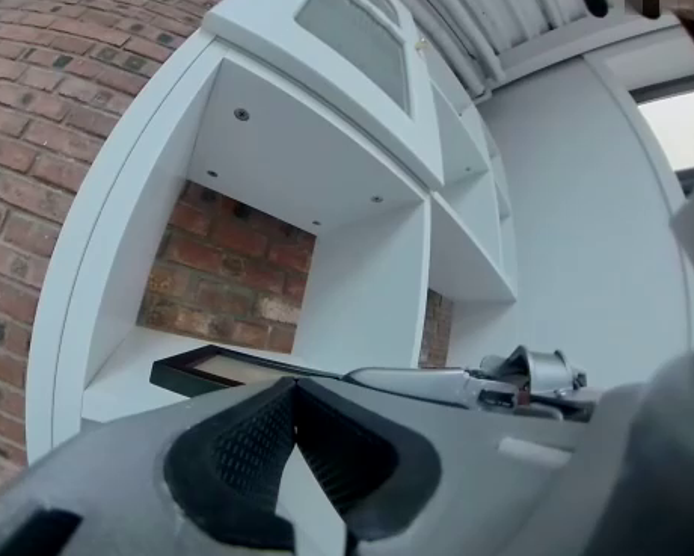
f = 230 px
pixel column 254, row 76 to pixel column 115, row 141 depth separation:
0.061 m.
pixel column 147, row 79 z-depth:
0.256 m.
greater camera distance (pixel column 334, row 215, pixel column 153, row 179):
Pixel column 334, row 215.
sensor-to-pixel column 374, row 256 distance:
0.309 m.
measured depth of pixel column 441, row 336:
0.972 m.
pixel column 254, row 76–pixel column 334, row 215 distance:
0.228 m.
